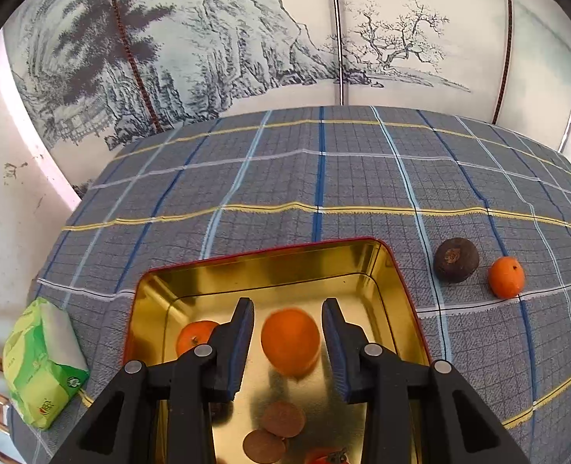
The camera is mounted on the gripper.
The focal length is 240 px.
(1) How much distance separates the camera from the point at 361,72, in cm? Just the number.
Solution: 46.9
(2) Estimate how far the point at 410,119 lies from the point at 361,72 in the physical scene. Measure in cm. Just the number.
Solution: 20.6
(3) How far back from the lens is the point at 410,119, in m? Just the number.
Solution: 0.374
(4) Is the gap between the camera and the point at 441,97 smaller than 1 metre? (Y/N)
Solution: Y
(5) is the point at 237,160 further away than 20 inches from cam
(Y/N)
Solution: N
